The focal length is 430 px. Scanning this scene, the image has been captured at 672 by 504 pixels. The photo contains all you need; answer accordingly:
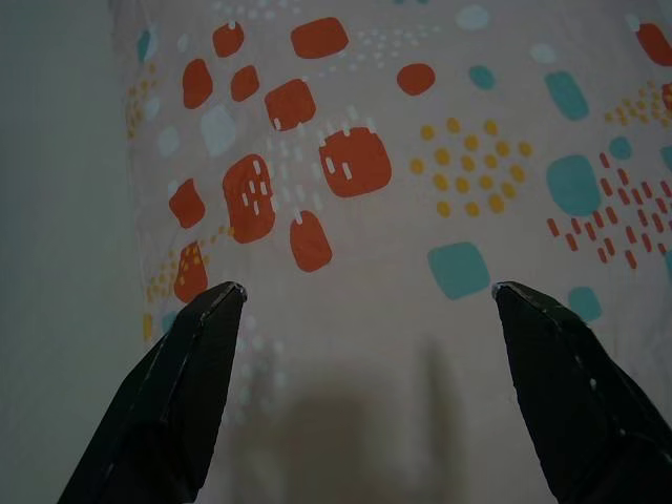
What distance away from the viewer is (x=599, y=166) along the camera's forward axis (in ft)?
0.72

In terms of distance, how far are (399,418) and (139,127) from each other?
0.26 metres

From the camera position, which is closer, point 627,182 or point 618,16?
point 627,182

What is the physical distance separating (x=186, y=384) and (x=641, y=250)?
0.23m

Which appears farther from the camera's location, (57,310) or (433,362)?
(57,310)

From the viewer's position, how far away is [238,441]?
210 mm

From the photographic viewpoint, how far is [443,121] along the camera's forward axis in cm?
21.7

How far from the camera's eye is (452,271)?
0.20 meters

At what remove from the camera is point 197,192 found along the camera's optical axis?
249 mm

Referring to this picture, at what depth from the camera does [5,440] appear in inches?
15.09

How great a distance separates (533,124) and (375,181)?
3.53 inches

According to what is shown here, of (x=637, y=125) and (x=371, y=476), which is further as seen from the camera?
(x=637, y=125)

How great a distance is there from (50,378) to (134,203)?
0.717ft

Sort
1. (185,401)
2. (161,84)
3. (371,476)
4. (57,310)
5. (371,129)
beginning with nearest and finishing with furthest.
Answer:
(185,401) → (371,476) → (371,129) → (161,84) → (57,310)

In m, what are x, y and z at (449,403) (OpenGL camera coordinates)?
(0.051, -0.072, -0.196)

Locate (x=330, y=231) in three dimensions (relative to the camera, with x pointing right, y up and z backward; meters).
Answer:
(-0.005, 0.009, -0.212)

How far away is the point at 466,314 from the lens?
20.0 cm

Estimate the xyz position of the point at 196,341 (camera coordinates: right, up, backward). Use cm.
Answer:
(-2.7, -1.8, -8.1)

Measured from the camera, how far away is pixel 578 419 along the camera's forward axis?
0.07 meters

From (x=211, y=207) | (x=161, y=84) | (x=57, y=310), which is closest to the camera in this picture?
(x=211, y=207)

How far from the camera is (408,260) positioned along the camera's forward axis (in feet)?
0.67

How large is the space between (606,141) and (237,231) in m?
0.20

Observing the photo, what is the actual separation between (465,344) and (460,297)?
22 millimetres
